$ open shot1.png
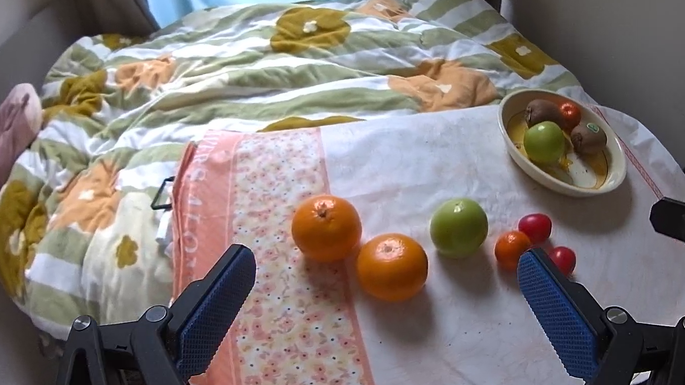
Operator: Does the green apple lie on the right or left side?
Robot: right
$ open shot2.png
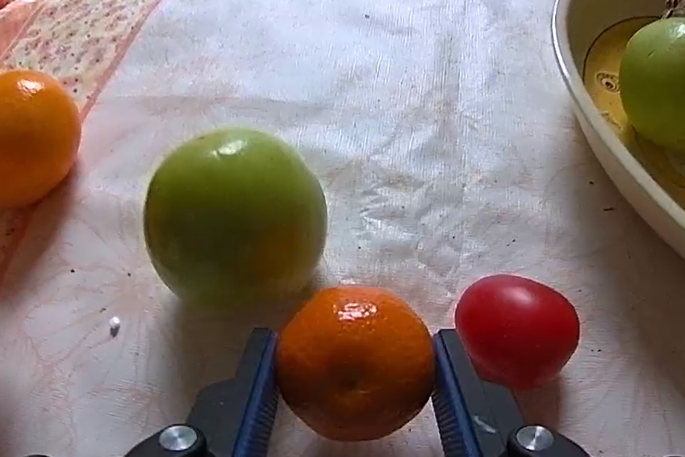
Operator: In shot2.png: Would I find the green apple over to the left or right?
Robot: left
